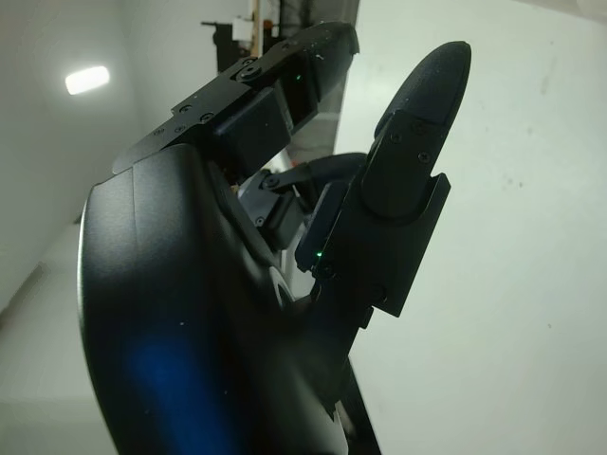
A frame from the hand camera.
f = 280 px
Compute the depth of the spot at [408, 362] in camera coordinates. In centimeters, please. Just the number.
43.2
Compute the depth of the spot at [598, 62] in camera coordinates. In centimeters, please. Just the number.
17.2
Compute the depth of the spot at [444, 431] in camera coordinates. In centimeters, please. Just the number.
35.4
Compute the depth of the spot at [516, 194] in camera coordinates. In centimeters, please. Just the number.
24.0
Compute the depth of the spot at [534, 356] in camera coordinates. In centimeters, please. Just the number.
23.2
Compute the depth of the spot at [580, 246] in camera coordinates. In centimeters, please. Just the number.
19.5
